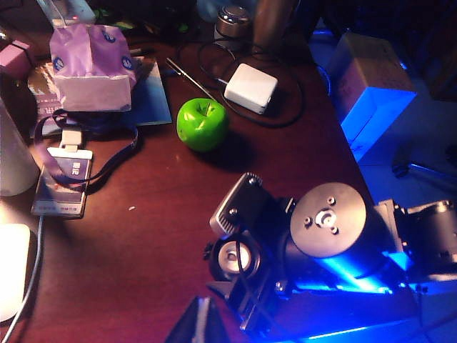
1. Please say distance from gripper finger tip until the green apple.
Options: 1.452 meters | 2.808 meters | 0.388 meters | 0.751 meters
0.388 meters
